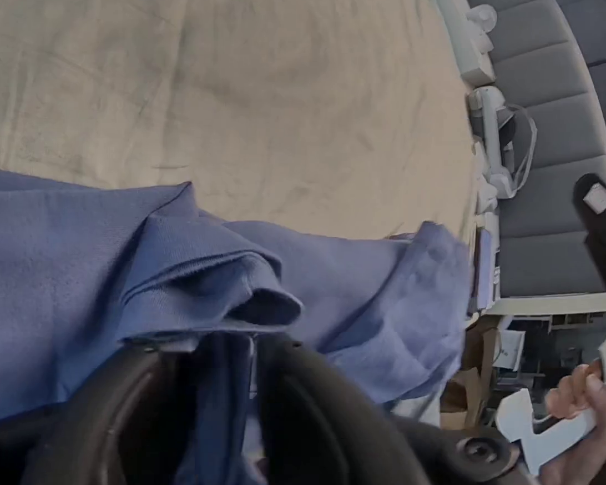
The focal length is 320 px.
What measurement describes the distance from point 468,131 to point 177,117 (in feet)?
2.05

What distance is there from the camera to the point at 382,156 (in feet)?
0.92

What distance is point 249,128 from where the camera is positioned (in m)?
0.17

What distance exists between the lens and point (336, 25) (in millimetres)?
246

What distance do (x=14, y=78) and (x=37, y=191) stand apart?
51 mm

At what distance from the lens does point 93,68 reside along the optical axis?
0.329 feet

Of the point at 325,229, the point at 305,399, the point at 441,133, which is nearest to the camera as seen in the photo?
the point at 305,399

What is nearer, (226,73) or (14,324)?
(14,324)

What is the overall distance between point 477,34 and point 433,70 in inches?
12.39

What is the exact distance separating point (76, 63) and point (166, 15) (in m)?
0.06

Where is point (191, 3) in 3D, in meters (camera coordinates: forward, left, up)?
(0.136, 0.058, 0.136)

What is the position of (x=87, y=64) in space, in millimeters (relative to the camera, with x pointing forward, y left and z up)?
(98, 91, 76)

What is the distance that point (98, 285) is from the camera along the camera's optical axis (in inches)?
4.01

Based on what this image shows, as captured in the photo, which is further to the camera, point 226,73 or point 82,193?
point 226,73

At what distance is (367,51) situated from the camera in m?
0.28

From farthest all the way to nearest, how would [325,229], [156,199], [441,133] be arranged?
[441,133] → [325,229] → [156,199]

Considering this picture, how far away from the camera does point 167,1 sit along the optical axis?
0.12 meters

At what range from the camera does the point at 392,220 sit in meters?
0.29

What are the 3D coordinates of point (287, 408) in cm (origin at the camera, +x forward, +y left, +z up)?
(8.1, 0.2, -4.6)

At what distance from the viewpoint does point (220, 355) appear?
0.329ft

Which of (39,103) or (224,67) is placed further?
(224,67)

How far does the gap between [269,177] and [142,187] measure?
0.259ft

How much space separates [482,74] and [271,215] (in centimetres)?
77.7
